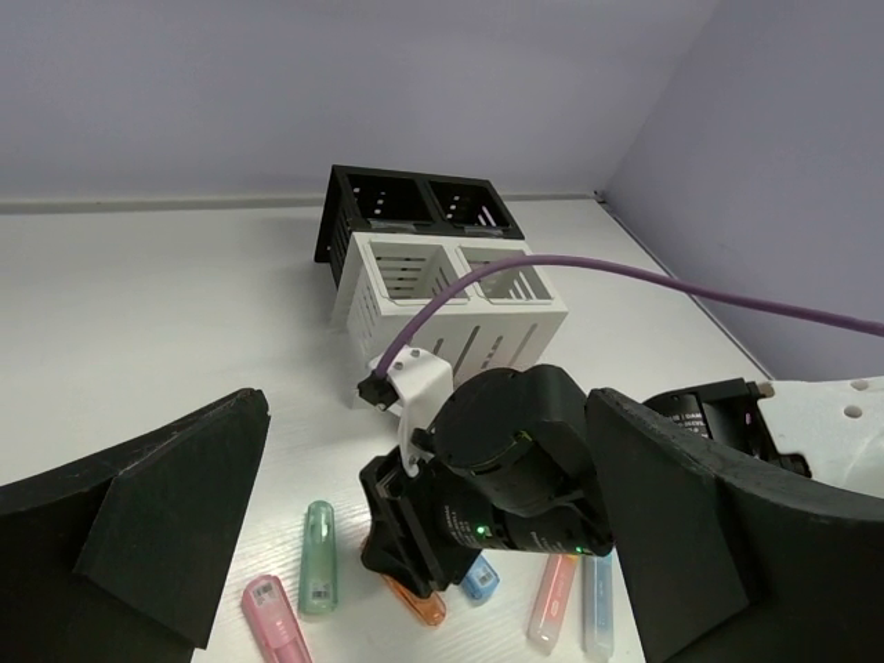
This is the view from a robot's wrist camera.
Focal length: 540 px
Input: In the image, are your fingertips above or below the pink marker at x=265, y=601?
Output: above
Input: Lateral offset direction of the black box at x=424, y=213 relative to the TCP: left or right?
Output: left
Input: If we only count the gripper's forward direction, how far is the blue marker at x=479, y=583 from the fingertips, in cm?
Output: about 3.7 centimetres
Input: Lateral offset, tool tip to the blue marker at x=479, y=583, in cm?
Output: right 3.3 centimetres
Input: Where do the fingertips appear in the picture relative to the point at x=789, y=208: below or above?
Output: below
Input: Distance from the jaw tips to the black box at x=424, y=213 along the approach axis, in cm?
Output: about 37.8 centimetres
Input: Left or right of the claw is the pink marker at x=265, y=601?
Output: left
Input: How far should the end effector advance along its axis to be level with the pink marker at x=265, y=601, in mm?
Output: about 12 millimetres
